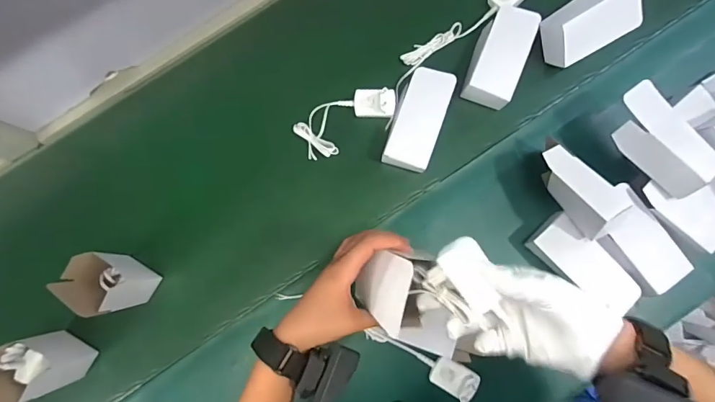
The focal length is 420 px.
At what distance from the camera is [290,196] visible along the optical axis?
0.803 meters

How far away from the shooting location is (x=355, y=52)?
2.690ft

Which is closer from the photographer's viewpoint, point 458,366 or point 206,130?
point 458,366

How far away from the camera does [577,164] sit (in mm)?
531

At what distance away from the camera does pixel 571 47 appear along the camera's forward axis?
1.939 ft

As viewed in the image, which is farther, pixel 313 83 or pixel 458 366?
pixel 313 83

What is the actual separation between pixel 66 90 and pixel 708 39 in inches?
39.73

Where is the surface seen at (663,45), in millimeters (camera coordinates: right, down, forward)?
(472, -241, 642)

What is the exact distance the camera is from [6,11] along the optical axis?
51.6 cm

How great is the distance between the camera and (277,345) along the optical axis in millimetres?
371

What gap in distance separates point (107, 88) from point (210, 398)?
1.662 feet

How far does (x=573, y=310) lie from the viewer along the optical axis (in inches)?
12.80

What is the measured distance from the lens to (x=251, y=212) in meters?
0.791

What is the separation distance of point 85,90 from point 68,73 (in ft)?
0.113

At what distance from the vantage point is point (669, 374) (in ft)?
0.950

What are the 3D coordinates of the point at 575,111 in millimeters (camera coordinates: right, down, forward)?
(331, -136, 632)

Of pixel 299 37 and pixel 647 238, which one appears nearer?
pixel 647 238

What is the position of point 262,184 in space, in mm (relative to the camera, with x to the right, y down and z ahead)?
(-181, -31, 796)

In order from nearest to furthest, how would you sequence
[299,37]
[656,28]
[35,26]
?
1. [35,26]
2. [656,28]
3. [299,37]

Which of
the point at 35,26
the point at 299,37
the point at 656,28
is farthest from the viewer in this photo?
the point at 299,37

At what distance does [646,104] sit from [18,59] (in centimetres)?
83.0

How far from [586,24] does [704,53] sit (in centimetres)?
26.6

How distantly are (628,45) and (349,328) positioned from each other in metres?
0.619
